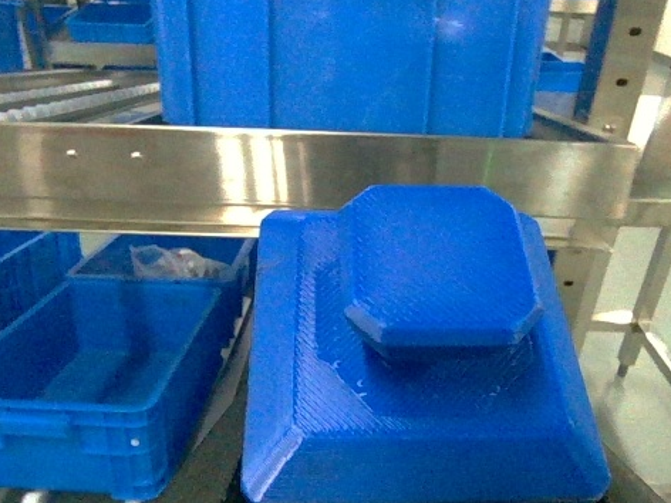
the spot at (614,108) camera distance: 60.2 centimeters
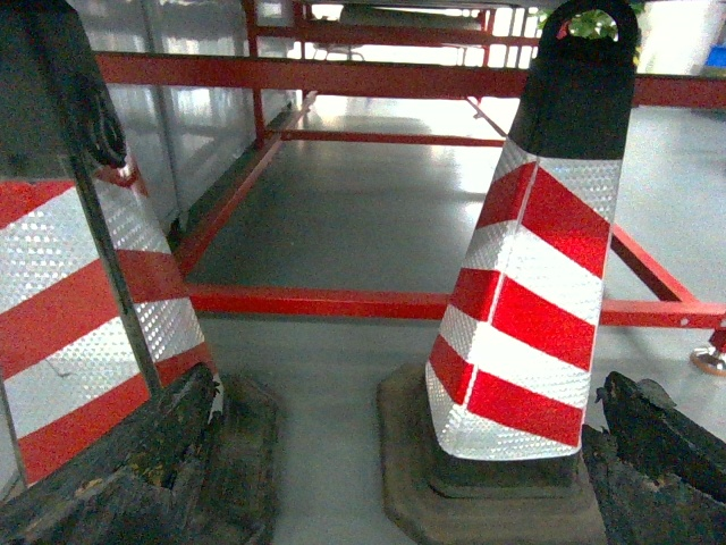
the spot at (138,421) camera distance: 7.8 centimeters
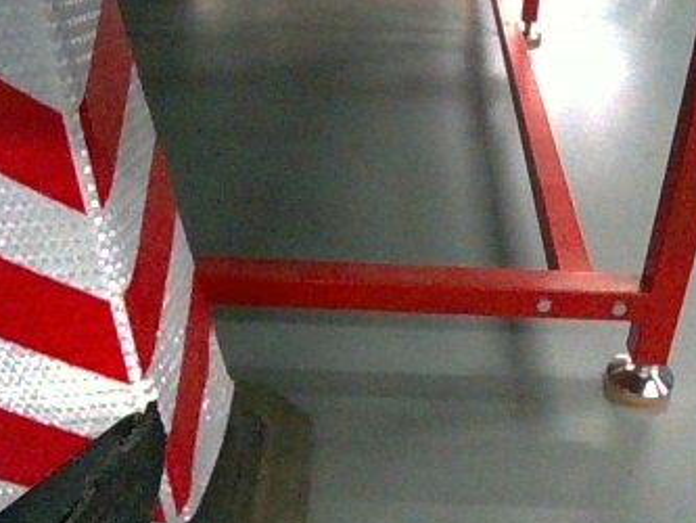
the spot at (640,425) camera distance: 90.3 centimeters
